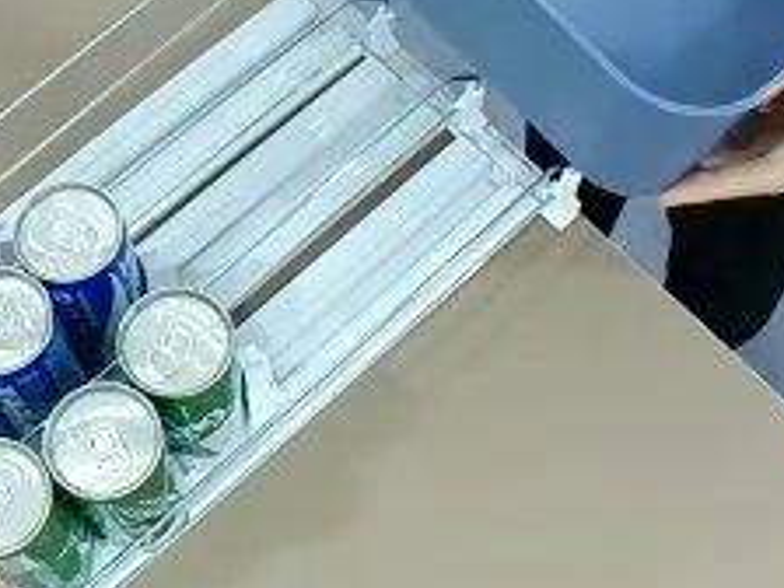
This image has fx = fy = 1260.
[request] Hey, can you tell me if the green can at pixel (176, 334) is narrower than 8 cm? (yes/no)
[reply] Yes.
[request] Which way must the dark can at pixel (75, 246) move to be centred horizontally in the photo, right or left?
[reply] Right.
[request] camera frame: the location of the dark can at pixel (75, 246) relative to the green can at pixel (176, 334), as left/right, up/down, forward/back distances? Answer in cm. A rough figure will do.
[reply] Left by 5 cm, up by 4 cm and forward by 2 cm.
